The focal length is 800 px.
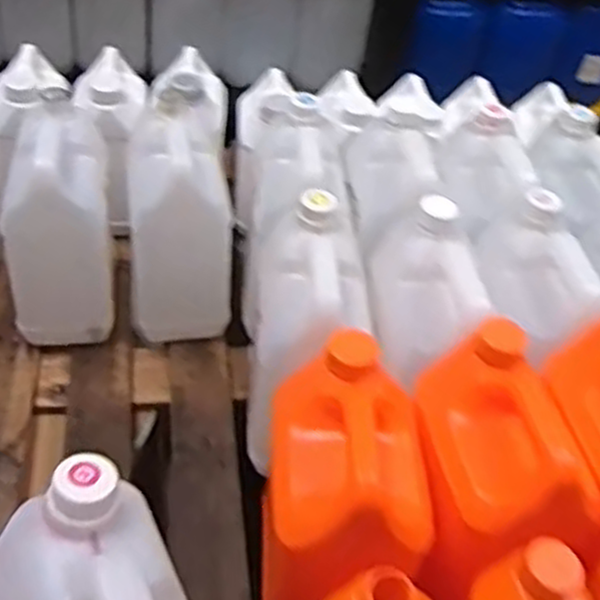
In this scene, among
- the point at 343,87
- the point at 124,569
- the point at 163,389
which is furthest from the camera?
the point at 343,87

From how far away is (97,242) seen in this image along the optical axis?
0.975 metres

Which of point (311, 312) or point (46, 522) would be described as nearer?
point (46, 522)

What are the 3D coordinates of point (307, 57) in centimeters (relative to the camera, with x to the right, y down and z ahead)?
(2.2, -80.9, 261.6)

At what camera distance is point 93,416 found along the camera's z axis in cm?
99.6

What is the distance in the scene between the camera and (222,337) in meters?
1.104

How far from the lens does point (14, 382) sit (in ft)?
3.373

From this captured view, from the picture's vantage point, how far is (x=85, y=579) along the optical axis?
1.513ft

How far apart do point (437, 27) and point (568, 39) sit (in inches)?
17.89

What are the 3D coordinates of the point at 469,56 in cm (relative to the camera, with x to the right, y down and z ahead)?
(55.5, -80.2, 260.5)

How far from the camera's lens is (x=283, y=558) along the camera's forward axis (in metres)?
0.802

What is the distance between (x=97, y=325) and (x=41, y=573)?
0.609 meters

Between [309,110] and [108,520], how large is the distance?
65.5 centimetres

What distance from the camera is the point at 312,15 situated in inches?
100.53

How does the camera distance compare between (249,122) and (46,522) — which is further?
(249,122)

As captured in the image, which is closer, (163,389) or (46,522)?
(46,522)

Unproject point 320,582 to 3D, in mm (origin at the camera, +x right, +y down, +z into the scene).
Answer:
(18, 267, 772)

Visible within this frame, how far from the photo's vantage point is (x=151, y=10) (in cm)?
245.5

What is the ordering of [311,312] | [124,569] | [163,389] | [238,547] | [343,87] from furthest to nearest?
[343,87] > [163,389] > [238,547] > [311,312] > [124,569]

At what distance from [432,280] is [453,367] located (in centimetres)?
12.4

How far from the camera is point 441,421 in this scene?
0.757 meters

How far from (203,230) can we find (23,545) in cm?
53.0

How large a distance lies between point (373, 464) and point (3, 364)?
0.615 meters
